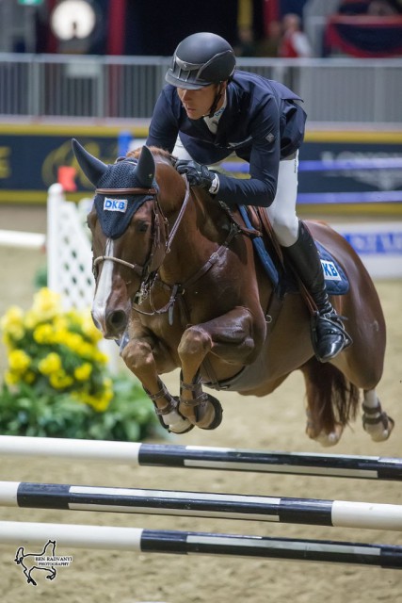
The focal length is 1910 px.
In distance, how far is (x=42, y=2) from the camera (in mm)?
34500

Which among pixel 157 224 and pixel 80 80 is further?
pixel 80 80

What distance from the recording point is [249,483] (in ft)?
39.0

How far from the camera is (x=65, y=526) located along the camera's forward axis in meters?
7.14

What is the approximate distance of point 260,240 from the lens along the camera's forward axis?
7.96 metres

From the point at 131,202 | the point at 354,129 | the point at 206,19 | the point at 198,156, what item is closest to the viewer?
the point at 131,202

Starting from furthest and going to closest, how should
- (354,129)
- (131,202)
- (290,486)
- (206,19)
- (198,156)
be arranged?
1. (206,19)
2. (354,129)
3. (290,486)
4. (198,156)
5. (131,202)

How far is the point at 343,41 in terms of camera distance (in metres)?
31.0

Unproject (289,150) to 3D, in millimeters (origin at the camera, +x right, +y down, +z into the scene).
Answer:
(371, -633, 8008)

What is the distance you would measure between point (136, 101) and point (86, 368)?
17043mm

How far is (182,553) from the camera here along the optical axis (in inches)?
284

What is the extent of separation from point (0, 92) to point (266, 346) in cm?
2215

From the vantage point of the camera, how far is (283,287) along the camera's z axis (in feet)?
27.2

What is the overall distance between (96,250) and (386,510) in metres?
1.34

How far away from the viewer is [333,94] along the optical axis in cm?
2902

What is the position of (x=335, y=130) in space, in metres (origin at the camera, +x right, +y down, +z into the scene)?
(2.06, -2.62, 29.30)

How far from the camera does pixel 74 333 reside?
13.5 m

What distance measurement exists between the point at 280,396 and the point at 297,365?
21.3 ft

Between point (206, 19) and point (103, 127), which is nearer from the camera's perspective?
point (103, 127)

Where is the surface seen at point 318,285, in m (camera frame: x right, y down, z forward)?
(0.52, -0.07, 8.44)

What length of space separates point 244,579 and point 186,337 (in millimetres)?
2586

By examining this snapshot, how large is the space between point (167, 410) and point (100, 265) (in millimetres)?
1205

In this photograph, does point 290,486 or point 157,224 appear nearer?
point 157,224
